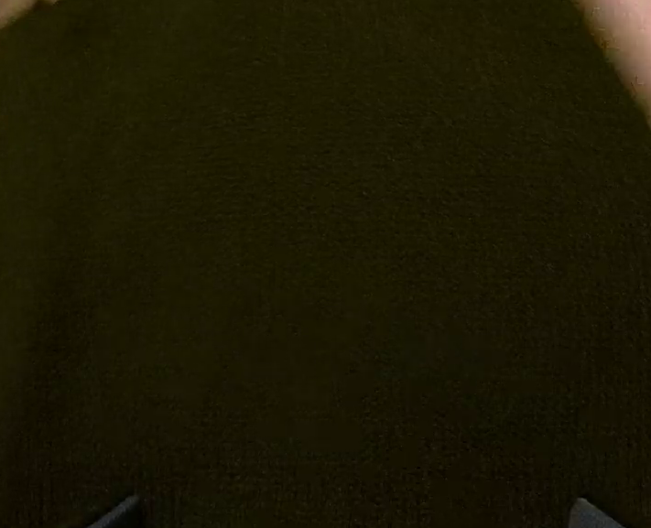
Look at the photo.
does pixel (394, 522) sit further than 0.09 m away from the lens Yes.
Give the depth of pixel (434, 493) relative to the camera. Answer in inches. 6.6 in.
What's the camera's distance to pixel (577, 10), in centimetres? 24.7 cm.
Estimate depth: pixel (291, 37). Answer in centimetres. 30.0 cm.
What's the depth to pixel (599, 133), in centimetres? 21.0 cm.
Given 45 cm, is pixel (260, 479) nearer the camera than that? Yes.
